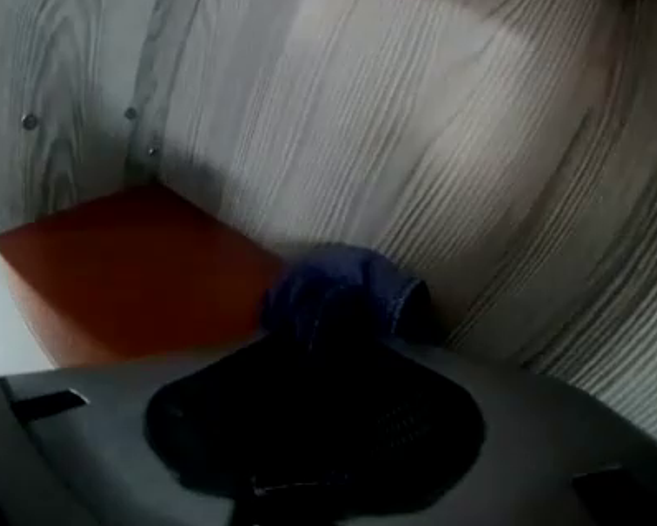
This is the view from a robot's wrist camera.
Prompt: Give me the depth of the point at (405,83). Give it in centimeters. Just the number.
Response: 10

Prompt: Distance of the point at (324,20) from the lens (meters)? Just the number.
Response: 0.09

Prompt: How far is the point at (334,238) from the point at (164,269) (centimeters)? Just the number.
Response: 10

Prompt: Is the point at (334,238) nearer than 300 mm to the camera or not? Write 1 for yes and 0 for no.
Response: 1

